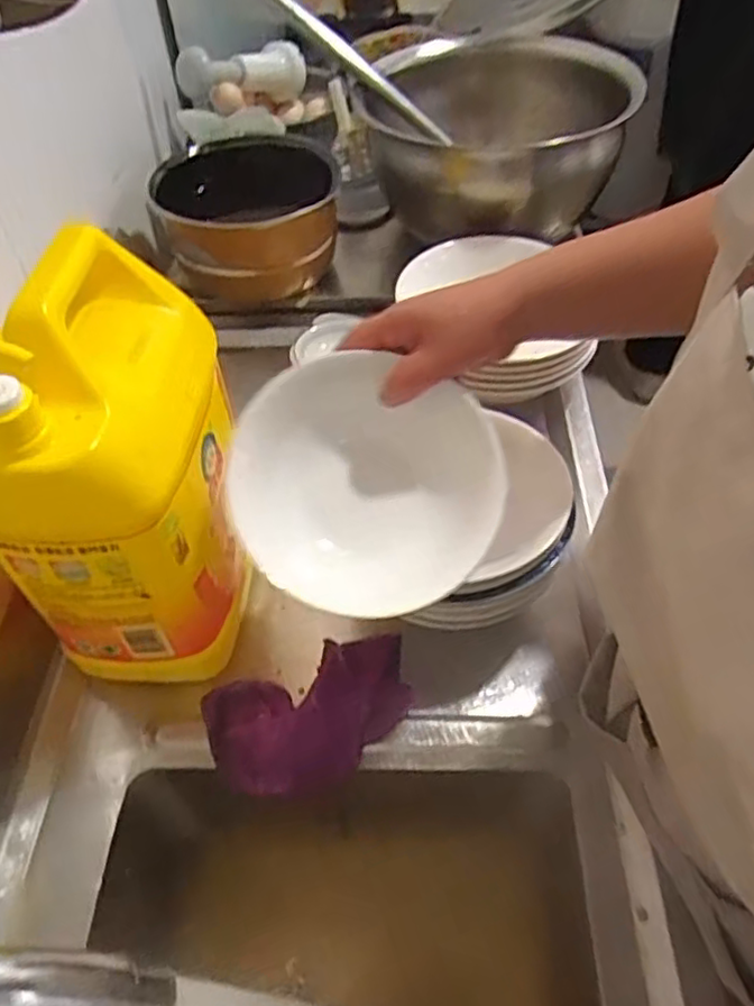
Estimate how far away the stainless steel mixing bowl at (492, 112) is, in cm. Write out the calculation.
Opposite edges: (351, 95), (647, 95)
Real size ≈ 32.9 cm
Size in the image = 647 - 351 = 296 px
Focal length ≈ 730 px
Depth = focal length · real size / size in the image = 730 · 32.9 / 296 = 81.1 cm
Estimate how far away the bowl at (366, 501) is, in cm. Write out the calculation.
Opposite edges: (225, 485), (507, 485)
Real size ≈ 18.6 cm
Size in the image = 507 - 225 = 282 px
Depth = focal length · real size / size in the image = 730 · 18.6 / 282 = 48.1 cm
